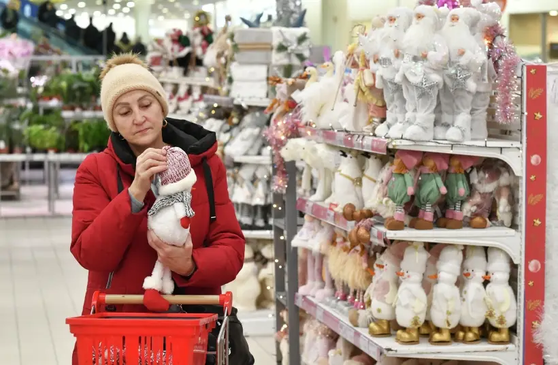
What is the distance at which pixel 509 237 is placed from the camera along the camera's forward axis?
3.59 m

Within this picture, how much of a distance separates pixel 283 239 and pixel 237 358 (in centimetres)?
244

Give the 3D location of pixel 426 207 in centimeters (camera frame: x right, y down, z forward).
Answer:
(57, 10, 360)

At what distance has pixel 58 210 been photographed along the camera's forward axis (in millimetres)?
12070

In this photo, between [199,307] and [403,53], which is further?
[403,53]

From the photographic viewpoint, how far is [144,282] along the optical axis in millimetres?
2428

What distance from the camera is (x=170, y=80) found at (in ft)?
34.9

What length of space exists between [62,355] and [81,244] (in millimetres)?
3389

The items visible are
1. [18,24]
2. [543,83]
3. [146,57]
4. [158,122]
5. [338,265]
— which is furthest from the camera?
[18,24]

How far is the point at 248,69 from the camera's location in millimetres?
6359

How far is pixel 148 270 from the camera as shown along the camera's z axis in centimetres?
249

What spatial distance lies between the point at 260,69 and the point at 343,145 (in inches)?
94.9

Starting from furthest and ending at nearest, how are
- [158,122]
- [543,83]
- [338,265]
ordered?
[338,265] > [543,83] > [158,122]

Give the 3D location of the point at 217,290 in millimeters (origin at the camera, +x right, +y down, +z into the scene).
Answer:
(-171, 299, 2605)

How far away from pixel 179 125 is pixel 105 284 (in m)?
0.50

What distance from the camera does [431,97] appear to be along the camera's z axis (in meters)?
3.59

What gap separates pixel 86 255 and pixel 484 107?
1907mm

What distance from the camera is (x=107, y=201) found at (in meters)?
2.49

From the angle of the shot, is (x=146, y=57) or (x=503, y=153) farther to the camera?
(x=146, y=57)

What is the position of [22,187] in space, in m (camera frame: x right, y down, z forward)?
(-3.99, 0.08, 14.59)

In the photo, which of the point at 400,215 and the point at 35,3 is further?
the point at 35,3

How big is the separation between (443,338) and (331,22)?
694 cm

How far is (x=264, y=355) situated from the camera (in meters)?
5.58
